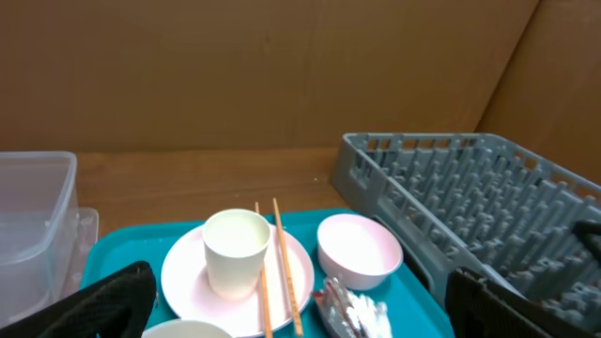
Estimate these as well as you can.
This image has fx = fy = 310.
(1) What advance is still needed to bring the fingertips level with the teal tray located at (x=143, y=242) (millimeters)? Tell me briefly.
Solution: About 257 mm along the axis.
(2) From the wrist camera view, how far is the cup located at (x=237, y=229) from the fingertips (millimeters)? Answer in a sentence.
Solution: The gap is 287 mm.
(3) Determine if the bowl located at (x=360, y=252) is positioned left of the end effector.
Solution: no
